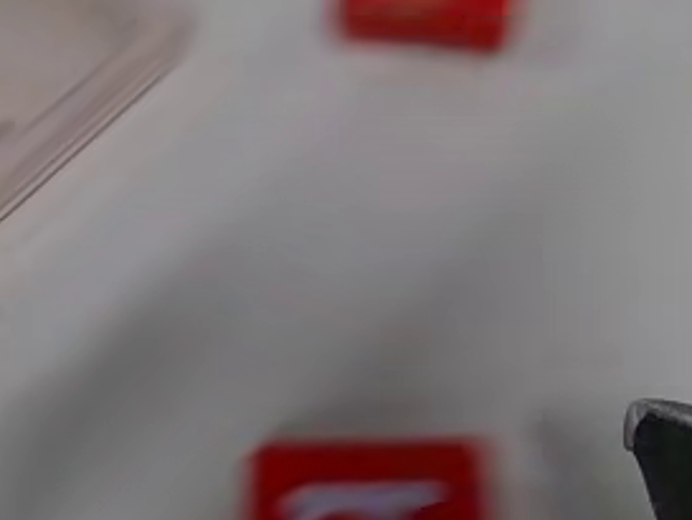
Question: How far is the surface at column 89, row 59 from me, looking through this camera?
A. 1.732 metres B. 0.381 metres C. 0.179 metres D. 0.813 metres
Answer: C

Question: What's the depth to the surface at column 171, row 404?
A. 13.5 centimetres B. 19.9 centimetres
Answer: A

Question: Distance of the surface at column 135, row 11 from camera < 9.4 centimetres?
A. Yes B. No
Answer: B

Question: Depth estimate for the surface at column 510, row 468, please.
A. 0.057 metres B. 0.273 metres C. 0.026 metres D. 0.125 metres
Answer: D

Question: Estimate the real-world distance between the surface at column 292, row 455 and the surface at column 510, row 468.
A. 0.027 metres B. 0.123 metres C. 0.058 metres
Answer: A

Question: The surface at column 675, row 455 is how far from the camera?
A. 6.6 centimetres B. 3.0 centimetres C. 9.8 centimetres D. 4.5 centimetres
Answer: C

